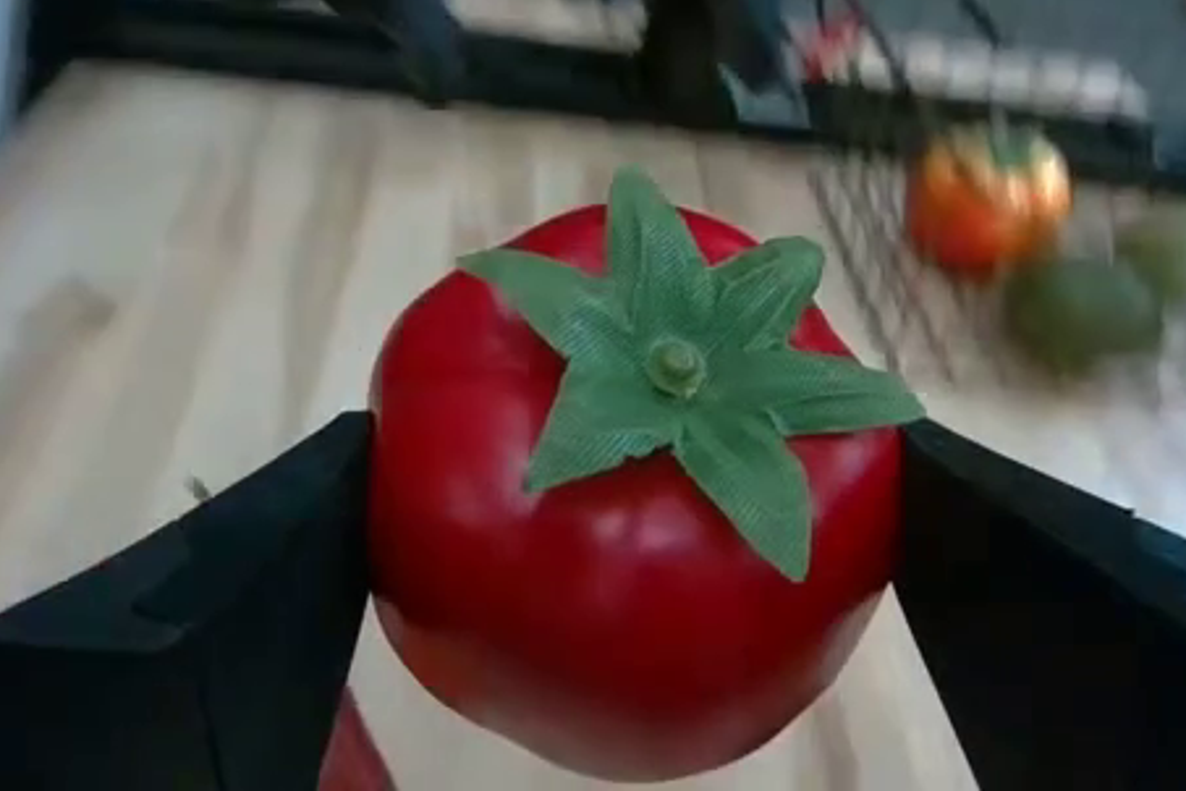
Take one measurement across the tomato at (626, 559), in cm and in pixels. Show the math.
Actual size: about 5.5 cm
Edges: (372, 466), (854, 643)
Size in the image = sqrt((854 - 372)^2 + (643 - 466)^2) = 513 px
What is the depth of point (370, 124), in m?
0.50
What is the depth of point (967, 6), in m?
2.93
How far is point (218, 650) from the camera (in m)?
0.06
